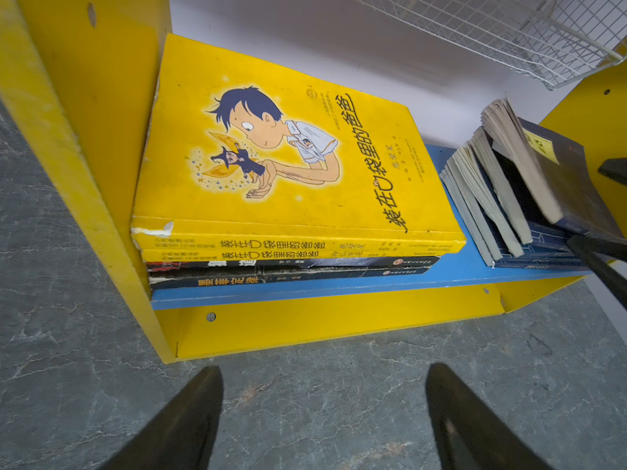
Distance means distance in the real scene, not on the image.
* **line length the spot at pixel (367, 366) to the spot at pixel (584, 220):** 0.26 meters
* **straight-line distance the spot at pixel (313, 383) to the spot at pixel (157, 134):** 0.27 meters
* **camera-to-spot at pixel (157, 134) distance:** 0.15 meters
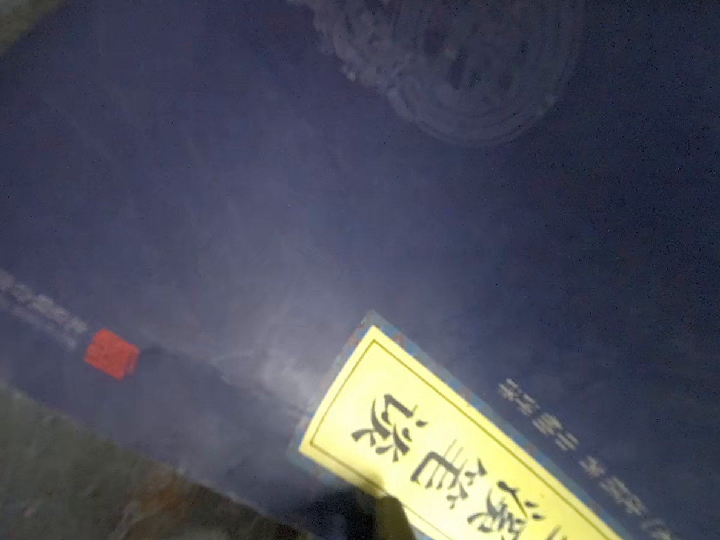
* **line length the spot at pixel (65, 536) to the spot at pixel (246, 348):** 0.05 meters
* **straight-line distance the spot at pixel (410, 20) to the spot at pixel (620, 189):** 0.05 meters
* **camera-to-spot at pixel (410, 20) distance:** 0.08 meters
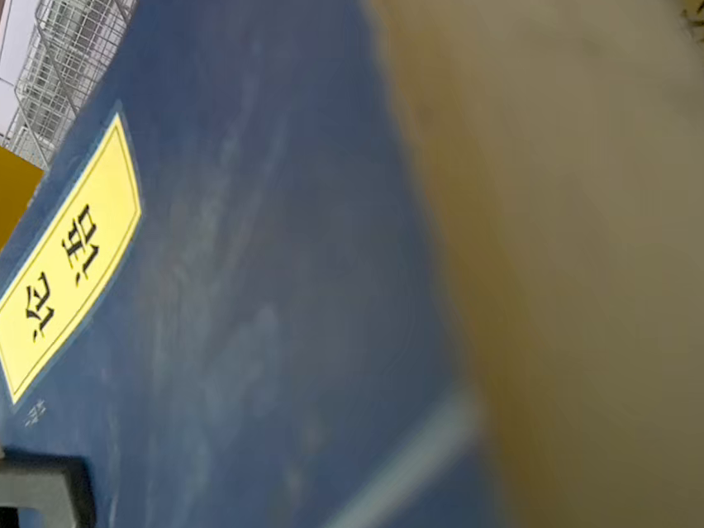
* **line length the spot at pixel (90, 431) to the spot at pixel (61, 184):** 0.06 meters
* **straight-line distance the spot at pixel (2, 275) to the spot at pixel (114, 224):** 0.07 meters
* **camera-to-spot at pixel (90, 431) distance:** 0.13 meters
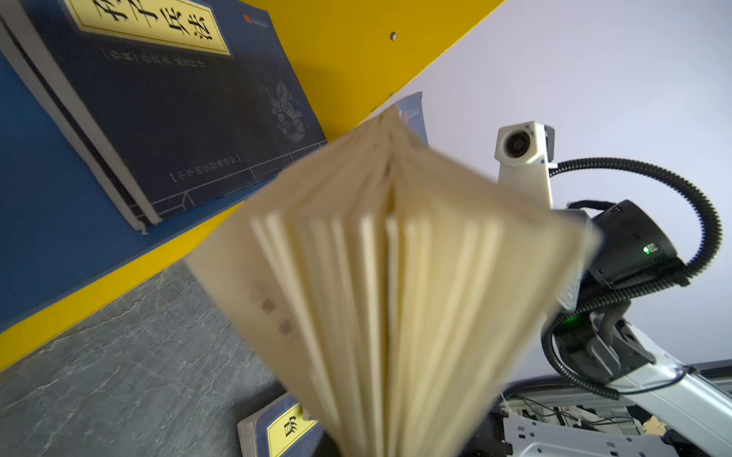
* **line length the spot at pixel (165, 218) to the spot at pixel (194, 91):** 0.08 meters
* **straight-line distance the spot at pixel (67, 278) to the spot at pixel (527, 101):** 0.62 meters
* **camera-to-spot at pixel (194, 91) distance:** 0.16 meters
